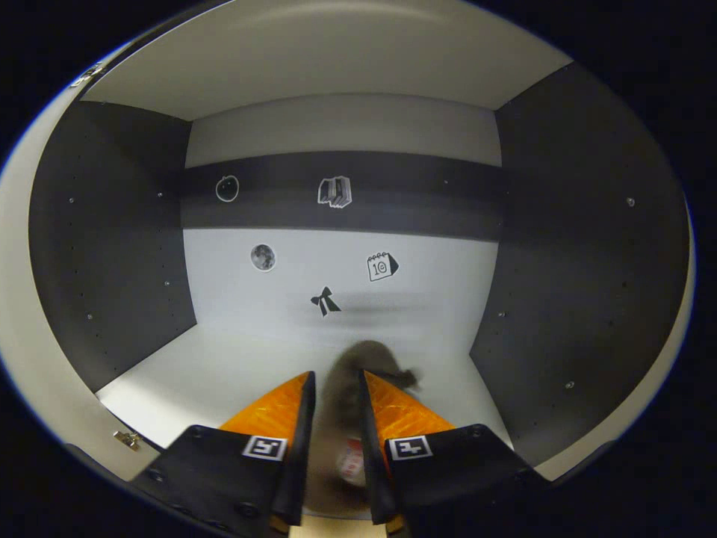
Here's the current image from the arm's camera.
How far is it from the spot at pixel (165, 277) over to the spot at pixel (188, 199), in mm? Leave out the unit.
146
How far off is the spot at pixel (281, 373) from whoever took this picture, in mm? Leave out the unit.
280
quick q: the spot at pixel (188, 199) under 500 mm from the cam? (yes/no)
Yes.
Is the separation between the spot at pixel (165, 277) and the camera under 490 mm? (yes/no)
Yes.
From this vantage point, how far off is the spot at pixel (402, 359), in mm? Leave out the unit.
337
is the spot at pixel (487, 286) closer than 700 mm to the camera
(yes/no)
Yes.
